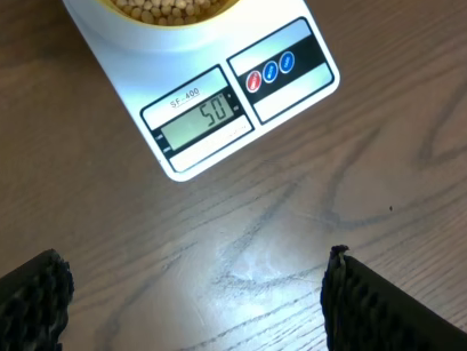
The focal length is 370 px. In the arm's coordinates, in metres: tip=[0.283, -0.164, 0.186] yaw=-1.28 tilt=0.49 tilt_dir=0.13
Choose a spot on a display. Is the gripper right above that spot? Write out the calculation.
Display: pixel (211, 112)
Spot straight below the gripper: (177, 195)
Offset right in the picture: about 0.024 m
Offset up in the picture: about 0.063 m
Picture right, in the arm's axes = (cos(yaw), sin(yaw)) = (cos(-1.28), sin(-1.28)) = (0.287, -0.958)
Picture up, in the arm's axes = (-sin(yaw), cos(yaw)) = (0.958, 0.287)
Move = offset right * picture right + offset up * picture up = 0.024 * (0.287, -0.958) + 0.063 * (0.958, 0.287) = (0.067, -0.005) m
Target = tip + move = (0.283, -0.164) + (0.067, -0.005) = (0.350, -0.169) m
Distance to move = sqrt(0.067^2 + (-0.005)^2) = 0.067 m
Lined up (within 0.02 m)? 0.067 >= 0.02, so no
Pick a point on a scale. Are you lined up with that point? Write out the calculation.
Scale: pixel (214, 81)
Spot straight below the gripper: (177, 195)
Offset right in the picture: about 0.025 m
Offset up in the picture: about 0.084 m
Picture right, in the arm's axes = (cos(yaw), sin(yaw)) = (cos(-1.28), sin(-1.28)) = (0.287, -0.958)
Picture up, in the arm's axes = (-sin(yaw), cos(yaw)) = (0.958, 0.287)
Move = offset right * picture right + offset up * picture up = 0.025 * (0.287, -0.958) + 0.084 * (0.958, 0.287) = (0.088, 0.000) m
Target = tip + move = (0.283, -0.164) + (0.088, 0.000) = (0.371, -0.164) m
Distance to move = sqrt(0.088^2 + 0.000^2) = 0.088 m
Lined up (within 0.02 m)? 0.088 >= 0.02, so no
